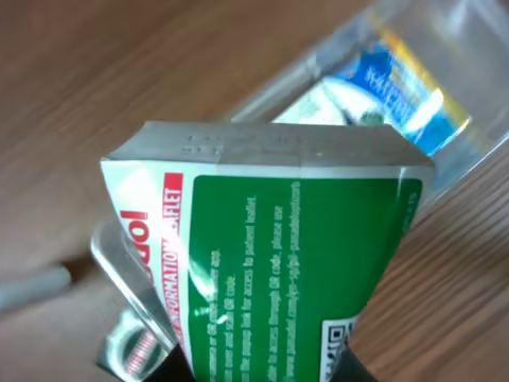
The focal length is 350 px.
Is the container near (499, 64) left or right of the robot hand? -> Right.
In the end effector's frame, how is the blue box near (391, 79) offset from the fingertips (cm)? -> 10.9 centimetres right; 2.9 centimetres up; 24.2 centimetres forward.
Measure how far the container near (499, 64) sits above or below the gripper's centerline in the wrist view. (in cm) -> 3.7 centimetres up.
